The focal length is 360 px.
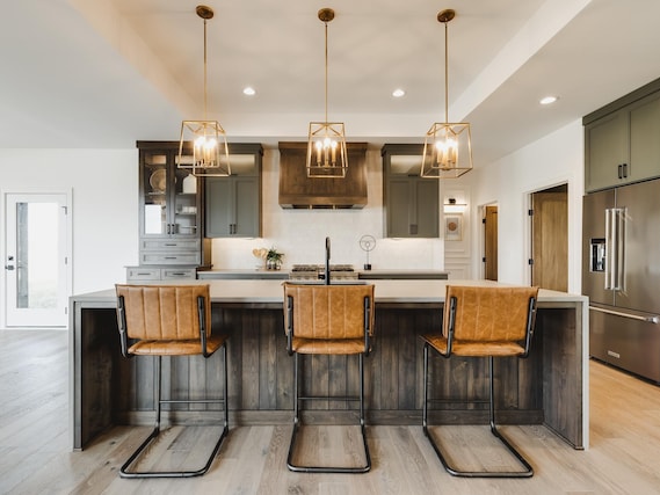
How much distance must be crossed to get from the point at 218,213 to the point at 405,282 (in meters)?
3.06

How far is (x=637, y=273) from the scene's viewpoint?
3181 mm

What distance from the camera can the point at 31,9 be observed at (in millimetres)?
2118

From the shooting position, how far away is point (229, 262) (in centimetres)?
526

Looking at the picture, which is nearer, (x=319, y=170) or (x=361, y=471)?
(x=361, y=471)

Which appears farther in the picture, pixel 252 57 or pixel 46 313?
pixel 46 313

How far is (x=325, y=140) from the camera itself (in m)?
2.57

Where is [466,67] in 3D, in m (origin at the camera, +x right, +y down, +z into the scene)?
(1.28, -1.68, 3.32)

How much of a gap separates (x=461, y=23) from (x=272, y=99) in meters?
2.16

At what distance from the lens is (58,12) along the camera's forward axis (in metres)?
2.15

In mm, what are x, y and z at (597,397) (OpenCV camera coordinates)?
(2121, 1183, 2802)

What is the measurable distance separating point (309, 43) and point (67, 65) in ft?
6.17

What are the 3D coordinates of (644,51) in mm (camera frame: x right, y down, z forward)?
(2290, -1428, 2575)

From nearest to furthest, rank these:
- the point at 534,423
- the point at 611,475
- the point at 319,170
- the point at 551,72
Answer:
the point at 611,475, the point at 534,423, the point at 551,72, the point at 319,170

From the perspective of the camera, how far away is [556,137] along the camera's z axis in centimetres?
434

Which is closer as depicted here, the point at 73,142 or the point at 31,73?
the point at 31,73

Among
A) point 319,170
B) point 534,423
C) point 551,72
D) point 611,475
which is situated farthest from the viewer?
point 319,170

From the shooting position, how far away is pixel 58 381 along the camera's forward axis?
3191 millimetres

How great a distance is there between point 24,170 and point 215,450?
5530 mm

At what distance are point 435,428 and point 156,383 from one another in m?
1.83

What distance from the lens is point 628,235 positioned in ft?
10.7

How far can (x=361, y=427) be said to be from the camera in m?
2.18

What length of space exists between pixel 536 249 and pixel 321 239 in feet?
9.97
